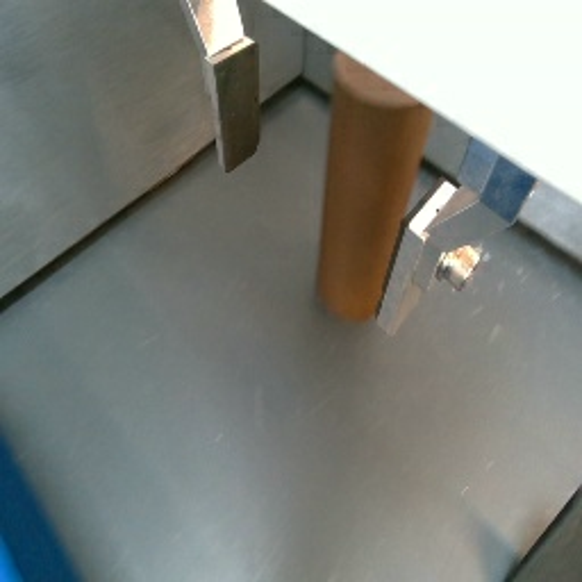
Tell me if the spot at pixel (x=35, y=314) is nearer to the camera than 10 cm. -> No.
